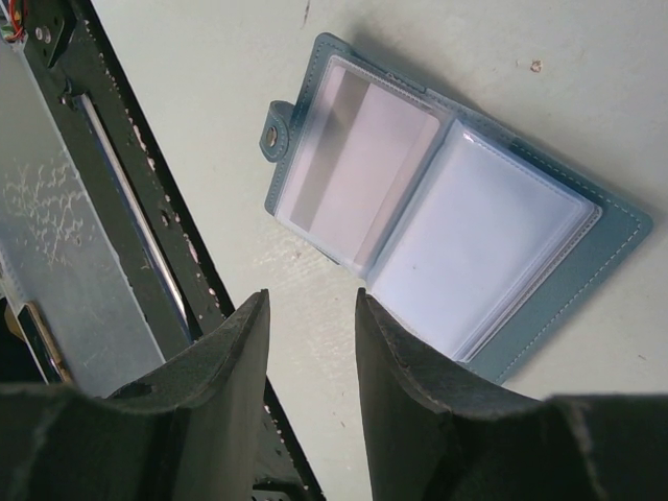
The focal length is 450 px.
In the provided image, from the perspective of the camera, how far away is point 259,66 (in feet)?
0.84

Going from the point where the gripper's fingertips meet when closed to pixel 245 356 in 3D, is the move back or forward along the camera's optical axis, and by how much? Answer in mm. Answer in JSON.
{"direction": "back", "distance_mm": 55}

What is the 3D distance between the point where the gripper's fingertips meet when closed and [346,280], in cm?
11.4

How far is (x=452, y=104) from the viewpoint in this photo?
0.19m

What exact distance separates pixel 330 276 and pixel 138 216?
206 millimetres

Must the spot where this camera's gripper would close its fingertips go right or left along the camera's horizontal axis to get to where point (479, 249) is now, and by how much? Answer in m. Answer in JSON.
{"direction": "right", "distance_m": 0.069}

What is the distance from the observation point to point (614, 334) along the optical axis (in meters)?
0.18

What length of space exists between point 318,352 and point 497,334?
12.8 centimetres

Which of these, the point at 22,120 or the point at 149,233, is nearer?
the point at 149,233

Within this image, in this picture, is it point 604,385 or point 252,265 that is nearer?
point 604,385

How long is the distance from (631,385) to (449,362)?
0.14 meters

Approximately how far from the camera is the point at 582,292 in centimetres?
17.9

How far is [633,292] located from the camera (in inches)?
6.89

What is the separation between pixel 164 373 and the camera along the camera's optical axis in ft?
0.27

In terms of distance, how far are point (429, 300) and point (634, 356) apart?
0.08 meters

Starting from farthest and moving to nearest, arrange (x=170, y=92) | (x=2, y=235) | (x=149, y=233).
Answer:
(x=2, y=235) > (x=149, y=233) > (x=170, y=92)

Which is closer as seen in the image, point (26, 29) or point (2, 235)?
point (26, 29)

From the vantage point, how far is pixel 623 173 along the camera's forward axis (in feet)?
0.54

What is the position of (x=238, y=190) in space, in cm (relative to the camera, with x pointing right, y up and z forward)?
(-6.4, 4.0, 29.8)

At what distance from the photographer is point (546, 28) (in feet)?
0.55

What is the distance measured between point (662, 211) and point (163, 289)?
1.157 feet

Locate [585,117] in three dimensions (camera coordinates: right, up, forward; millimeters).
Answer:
(92, 49, 168)

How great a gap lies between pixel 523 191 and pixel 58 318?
0.61 m

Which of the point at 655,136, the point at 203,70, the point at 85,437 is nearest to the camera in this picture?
the point at 85,437

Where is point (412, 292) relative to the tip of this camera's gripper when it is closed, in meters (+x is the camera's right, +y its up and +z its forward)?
(0.046, -0.004, 0.070)

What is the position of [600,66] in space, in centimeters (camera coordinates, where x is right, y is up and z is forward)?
(9.4, 6.5, 16.1)

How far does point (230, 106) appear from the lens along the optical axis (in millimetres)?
279
